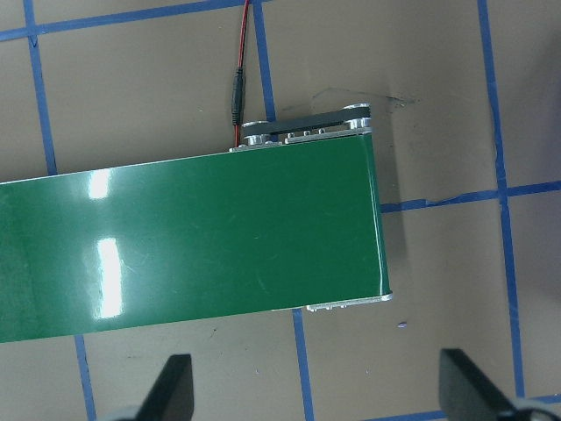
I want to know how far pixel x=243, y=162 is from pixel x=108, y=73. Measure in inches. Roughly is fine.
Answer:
7 inches
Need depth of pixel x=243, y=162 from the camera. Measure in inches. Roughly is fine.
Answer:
15 inches
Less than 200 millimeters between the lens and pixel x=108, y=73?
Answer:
no
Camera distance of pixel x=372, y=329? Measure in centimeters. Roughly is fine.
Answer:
45 centimeters
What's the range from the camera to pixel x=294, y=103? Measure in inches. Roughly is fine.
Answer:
17 inches
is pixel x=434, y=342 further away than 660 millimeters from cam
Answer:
no
